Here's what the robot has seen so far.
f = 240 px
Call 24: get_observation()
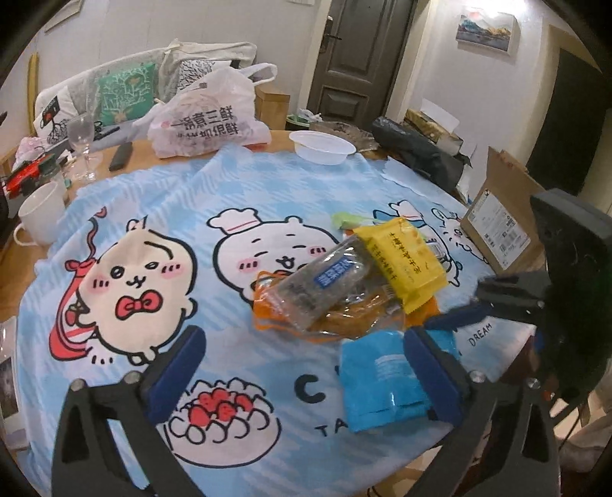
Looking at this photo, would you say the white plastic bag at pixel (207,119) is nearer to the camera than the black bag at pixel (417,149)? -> yes
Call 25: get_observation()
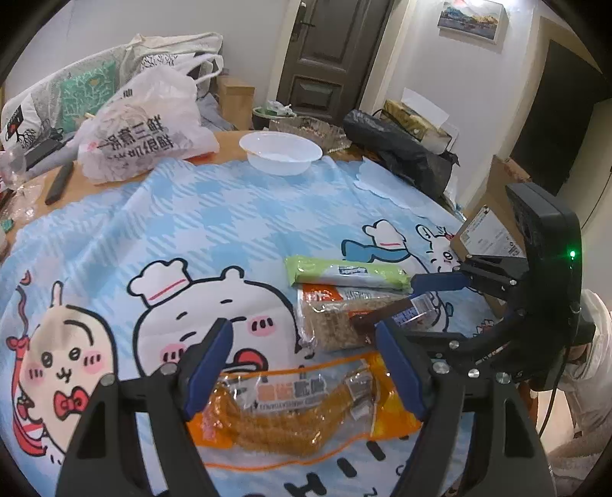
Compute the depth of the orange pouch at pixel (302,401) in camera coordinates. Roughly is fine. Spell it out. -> fourteen centimetres
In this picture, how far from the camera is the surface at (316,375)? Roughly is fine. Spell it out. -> sixteen centimetres
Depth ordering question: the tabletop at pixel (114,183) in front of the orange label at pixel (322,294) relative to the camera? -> no
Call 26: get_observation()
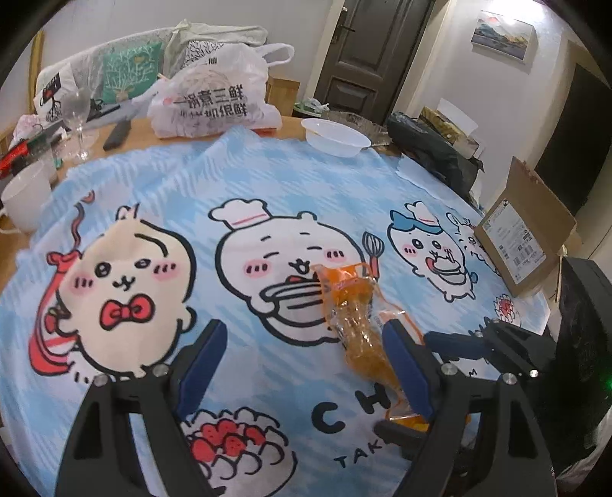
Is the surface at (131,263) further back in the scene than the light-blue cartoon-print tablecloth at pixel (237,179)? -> no
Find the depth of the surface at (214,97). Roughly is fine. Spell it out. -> twenty-eight centimetres
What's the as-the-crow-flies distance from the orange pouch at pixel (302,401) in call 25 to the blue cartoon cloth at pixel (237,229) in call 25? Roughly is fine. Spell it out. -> nineteen centimetres
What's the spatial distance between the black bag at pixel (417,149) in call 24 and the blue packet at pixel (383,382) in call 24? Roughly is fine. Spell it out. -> fifty-two centimetres
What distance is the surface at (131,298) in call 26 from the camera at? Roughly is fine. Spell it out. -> fourteen centimetres
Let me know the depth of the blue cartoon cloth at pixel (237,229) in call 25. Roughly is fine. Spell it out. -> twenty-six centimetres
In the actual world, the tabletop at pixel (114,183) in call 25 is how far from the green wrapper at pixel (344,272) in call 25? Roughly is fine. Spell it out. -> thirty-six centimetres
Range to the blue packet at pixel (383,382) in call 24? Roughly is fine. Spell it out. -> thirteen centimetres
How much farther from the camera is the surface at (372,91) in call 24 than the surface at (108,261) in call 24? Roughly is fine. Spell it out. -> one hundred fifty-eight centimetres
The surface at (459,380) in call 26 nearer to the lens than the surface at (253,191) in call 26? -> yes
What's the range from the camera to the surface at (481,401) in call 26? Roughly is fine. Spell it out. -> five centimetres
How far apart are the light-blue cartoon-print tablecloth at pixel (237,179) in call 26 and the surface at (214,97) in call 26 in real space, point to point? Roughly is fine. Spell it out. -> fifteen centimetres
